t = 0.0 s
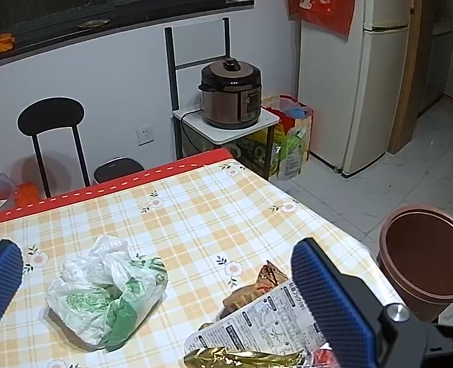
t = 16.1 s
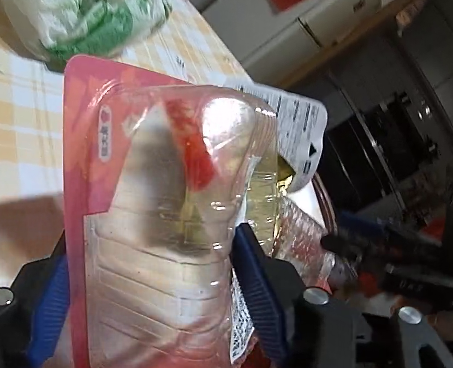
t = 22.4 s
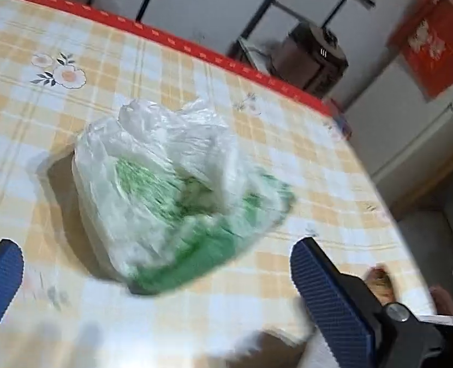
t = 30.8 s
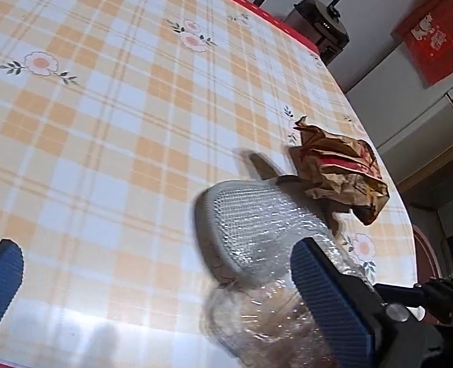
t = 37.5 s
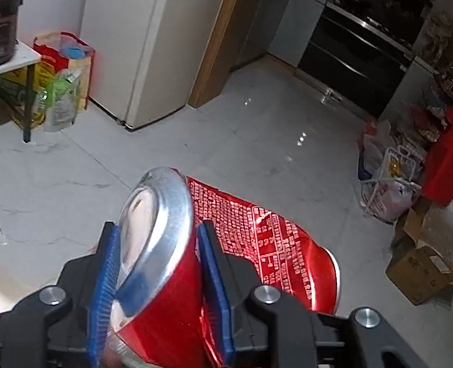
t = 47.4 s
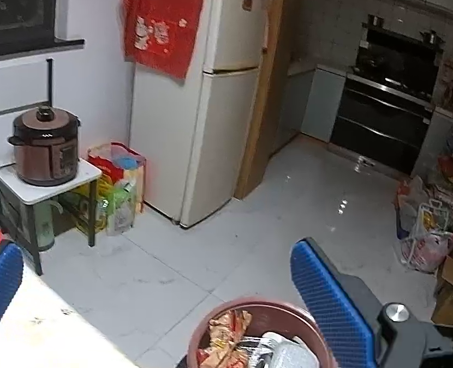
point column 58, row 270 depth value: 1.4 meters
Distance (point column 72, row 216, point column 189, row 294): 0.7 meters
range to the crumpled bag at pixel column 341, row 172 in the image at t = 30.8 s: 0.3 meters
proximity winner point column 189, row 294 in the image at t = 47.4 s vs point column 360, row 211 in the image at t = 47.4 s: point column 189, row 294 in the image at t = 47.4 s
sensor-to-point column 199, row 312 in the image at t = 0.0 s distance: 0.5 meters
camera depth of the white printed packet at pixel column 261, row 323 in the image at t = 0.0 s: 0.4 meters
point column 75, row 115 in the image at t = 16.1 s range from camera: 0.1 meters
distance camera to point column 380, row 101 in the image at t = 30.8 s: 1.7 meters
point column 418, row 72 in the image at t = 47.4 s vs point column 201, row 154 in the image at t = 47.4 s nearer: point column 201, row 154 in the image at t = 47.4 s
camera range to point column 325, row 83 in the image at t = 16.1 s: 3.0 meters
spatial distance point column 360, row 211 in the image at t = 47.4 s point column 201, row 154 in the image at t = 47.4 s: 1.4 meters
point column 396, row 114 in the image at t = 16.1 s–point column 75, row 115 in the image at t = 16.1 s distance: 4.0 meters
